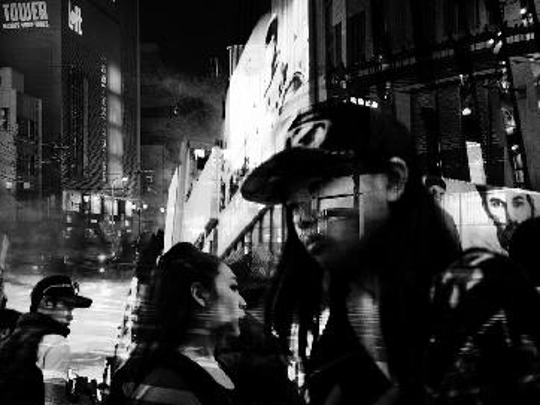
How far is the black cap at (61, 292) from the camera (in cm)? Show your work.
Opposite edges: (29, 305), (92, 301)
Real size ≈ 27.5 cm
Size in the image = √((92 - 29)² + (305 - 301)²) = 63 px
Focal length ≈ 990 px
Depth = focal length · real size / size in the image = 990 · 27.5 / 63 = 432.1 cm
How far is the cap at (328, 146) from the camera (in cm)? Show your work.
Opposite edges: (239, 188), (412, 141)
Real size ≈ 25.8 cm
Size in the image = √((412 - 239)² + (188 - 141)²) = 179 px
Depth = focal length · real size / size in the image = 990 · 25.8 / 179 = 142.7 cm
